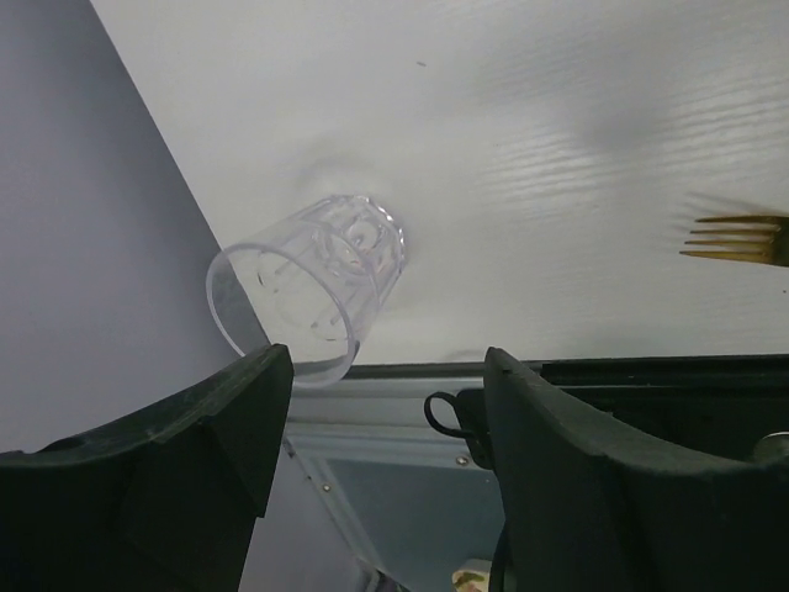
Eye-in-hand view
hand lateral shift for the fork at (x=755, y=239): Right: 6 in
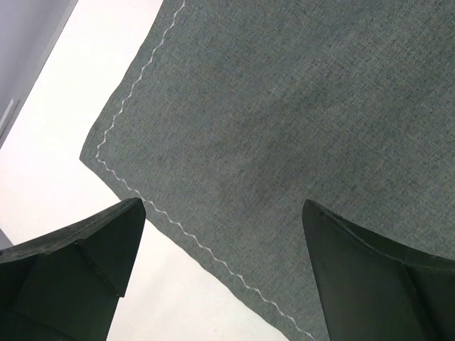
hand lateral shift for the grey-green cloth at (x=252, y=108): Right: 1 in
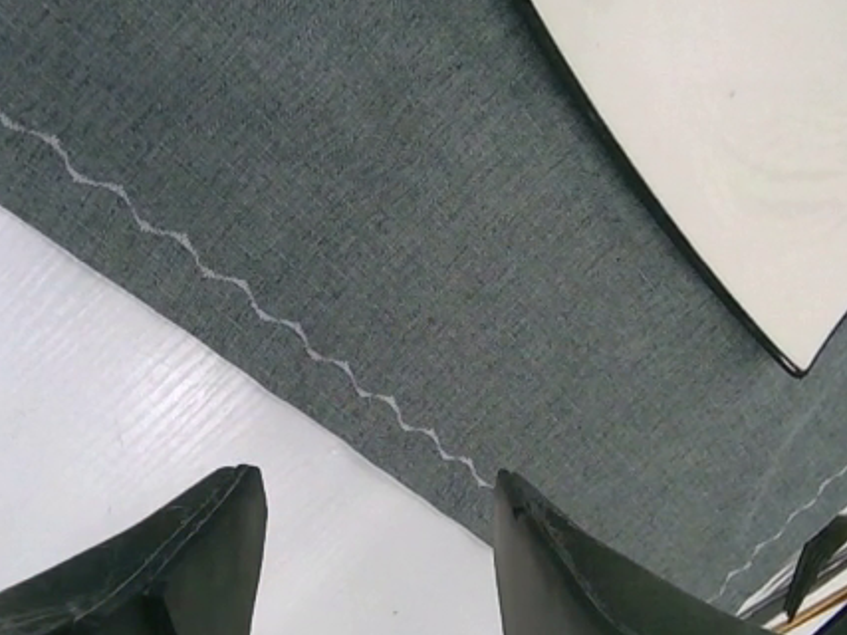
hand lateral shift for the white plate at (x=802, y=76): Right: 6 in
